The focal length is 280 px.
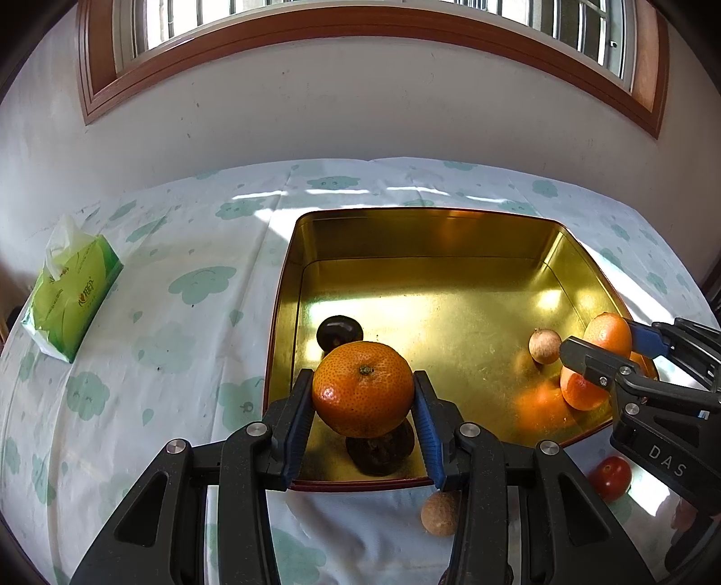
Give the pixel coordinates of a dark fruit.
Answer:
(381,455)

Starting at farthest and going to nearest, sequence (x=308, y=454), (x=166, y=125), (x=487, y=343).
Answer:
(x=166, y=125), (x=487, y=343), (x=308, y=454)

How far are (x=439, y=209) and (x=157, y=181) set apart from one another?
0.666 metres

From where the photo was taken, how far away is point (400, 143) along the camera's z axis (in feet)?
1.556

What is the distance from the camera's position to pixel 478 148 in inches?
18.57

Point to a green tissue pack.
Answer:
[72,293]

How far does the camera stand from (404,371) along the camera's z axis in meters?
0.104

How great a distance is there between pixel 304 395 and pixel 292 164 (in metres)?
0.376

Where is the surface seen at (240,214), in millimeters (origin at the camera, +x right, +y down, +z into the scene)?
(-140, -104, 287)

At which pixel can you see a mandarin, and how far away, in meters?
(362,389), 0.095 meters

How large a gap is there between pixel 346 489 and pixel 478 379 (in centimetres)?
11.2

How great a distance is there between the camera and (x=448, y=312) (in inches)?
7.71

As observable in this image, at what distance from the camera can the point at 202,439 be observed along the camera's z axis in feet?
0.430

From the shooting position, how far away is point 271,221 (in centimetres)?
27.5

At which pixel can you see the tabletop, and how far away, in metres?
(180, 360), 0.166 metres

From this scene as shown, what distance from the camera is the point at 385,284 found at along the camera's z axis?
0.213 m

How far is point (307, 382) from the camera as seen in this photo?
0.349 feet

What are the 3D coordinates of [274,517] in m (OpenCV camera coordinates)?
(-0.045, 0.110, 0.107)

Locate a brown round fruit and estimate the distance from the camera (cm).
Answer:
(439, 513), 9.5 cm

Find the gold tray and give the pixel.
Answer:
(423, 234)

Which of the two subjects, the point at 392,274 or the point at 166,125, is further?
the point at 166,125

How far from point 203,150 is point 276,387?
58.5 centimetres

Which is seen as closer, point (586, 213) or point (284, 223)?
point (284, 223)
